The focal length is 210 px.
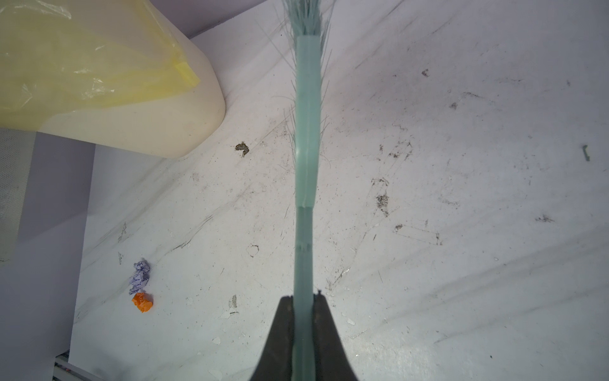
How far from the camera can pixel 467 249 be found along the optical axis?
0.241 meters

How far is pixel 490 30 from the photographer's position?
261 millimetres

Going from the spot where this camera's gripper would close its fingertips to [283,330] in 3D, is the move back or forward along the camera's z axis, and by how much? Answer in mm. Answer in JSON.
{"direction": "back", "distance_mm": 22}

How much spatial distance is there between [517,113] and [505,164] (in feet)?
0.183

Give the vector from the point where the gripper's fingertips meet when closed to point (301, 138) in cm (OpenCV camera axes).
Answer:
(0.1, -6.8, -0.7)

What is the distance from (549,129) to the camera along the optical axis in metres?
0.227

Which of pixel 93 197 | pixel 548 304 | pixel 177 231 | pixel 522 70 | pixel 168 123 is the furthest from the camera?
pixel 93 197

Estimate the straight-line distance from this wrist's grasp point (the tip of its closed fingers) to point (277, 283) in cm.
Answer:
25.3

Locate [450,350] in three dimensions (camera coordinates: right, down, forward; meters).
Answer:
(0.165, 0.171, 0.235)

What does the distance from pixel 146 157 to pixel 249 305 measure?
40.5 cm

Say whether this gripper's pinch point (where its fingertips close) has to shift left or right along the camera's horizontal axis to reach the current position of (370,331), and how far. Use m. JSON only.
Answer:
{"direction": "right", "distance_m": 0.089}

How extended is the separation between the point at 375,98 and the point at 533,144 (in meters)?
0.180

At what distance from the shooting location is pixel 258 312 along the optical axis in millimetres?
334

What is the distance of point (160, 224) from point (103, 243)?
8.46 inches

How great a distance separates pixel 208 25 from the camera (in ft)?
1.612

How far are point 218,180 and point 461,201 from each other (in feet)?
1.233

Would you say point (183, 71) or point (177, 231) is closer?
point (183, 71)

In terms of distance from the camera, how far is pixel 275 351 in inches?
2.53

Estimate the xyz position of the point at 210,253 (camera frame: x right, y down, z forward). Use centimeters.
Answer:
(-16.4, 11.8, 38.8)

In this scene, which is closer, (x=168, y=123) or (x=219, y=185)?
(x=168, y=123)

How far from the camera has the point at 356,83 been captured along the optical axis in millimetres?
321

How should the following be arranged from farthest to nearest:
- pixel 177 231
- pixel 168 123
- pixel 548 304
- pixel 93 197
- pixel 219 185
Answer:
1. pixel 93 197
2. pixel 177 231
3. pixel 219 185
4. pixel 168 123
5. pixel 548 304

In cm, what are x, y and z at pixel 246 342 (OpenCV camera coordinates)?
(-8.5, 23.2, 33.5)

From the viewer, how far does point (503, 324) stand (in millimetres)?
221

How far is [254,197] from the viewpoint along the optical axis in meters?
0.366

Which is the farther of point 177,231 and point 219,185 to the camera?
point 177,231

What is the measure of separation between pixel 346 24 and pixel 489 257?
356mm
